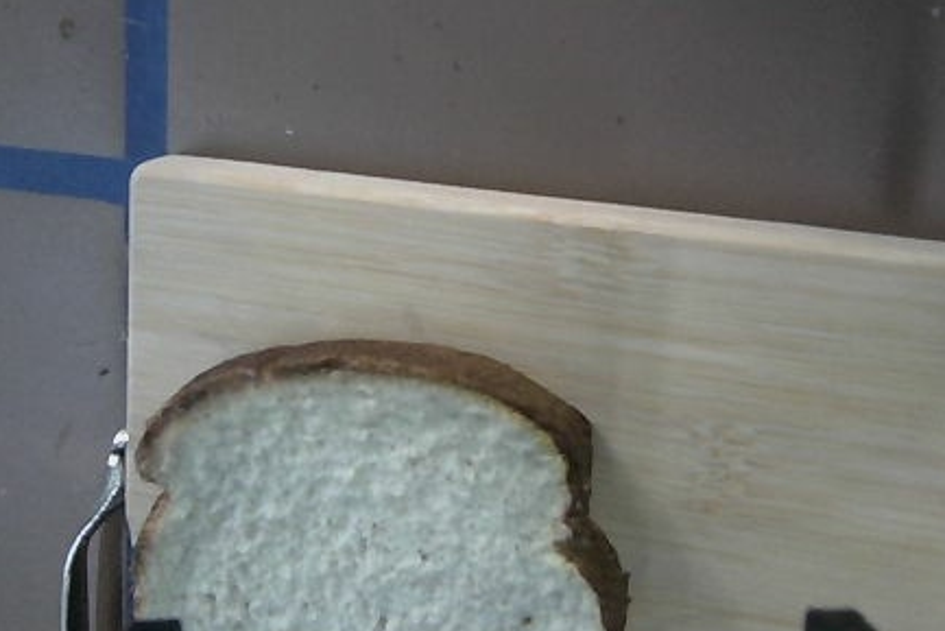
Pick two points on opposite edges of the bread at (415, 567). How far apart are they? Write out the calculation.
Real span ~ 9.8 cm
Edge pixels: (138, 567), (620, 567)
Span in pixels = 620 - 138 = 482 px
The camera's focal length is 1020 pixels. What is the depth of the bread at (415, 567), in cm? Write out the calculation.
Depth = focal length * real span / span in pixels = 1020 * 9.8 / 482 = 20.7 cm
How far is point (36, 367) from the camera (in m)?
0.24
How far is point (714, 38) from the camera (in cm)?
18.7
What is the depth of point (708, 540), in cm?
19.4
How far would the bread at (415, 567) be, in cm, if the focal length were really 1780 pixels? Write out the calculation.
Depth = focal length * real span / span in pixels = 1780 * 9.8 / 482 = 36.2 cm
